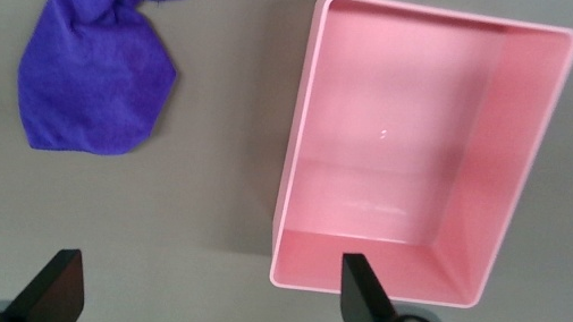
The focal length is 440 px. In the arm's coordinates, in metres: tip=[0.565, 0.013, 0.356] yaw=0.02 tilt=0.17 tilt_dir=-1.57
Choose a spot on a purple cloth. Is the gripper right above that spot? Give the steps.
Purple cloth: at (98, 74)
Spot straight below the gripper: (233, 65)
Error right in the image ~ -0.153 m
Error up in the image ~ -0.005 m
Image right, in the arm's axes = (cos(yaw), sin(yaw)) = (cos(0.02), sin(0.02)) = (1.000, 0.020)
Image up, in the arm's axes = (-sin(yaw), cos(yaw)) = (-0.020, 1.000)
Move = error right * image right + error up * image up = -0.153 * (1.000, 0.020) + (-0.005) * (-0.020, 1.000) = (-0.153, -0.008) m
New position = tip + move = (0.565, 0.013) + (-0.153, -0.008) = (0.412, 0.005) m
Distance to move = sqrt((-0.153)**2 + (-0.008)**2) = 0.153 m
Lined up (within 0.02 m)? 0.153 >= 0.02, so no
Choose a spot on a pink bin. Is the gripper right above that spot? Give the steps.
Pink bin: at (426, 104)
Spot straight below the gripper: (233, 65)
Error right in the image ~ 0.229 m
Error up in the image ~ -0.050 m
Image right, in the arm's axes = (cos(yaw), sin(yaw)) = (cos(0.02), sin(0.02)) = (1.000, 0.020)
Image up, in the arm's axes = (-sin(yaw), cos(yaw)) = (-0.020, 1.000)
Move = error right * image right + error up * image up = 0.229 * (1.000, 0.020) + (-0.050) * (-0.020, 1.000) = (0.230, -0.045) m
New position = tip + move = (0.565, 0.013) + (0.230, -0.045) = (0.795, -0.032) m
Distance to move = sqrt(0.230**2 + (-0.045)**2) = 0.234 m
Lined up (within 0.02 m)? 0.234 >= 0.02, so no
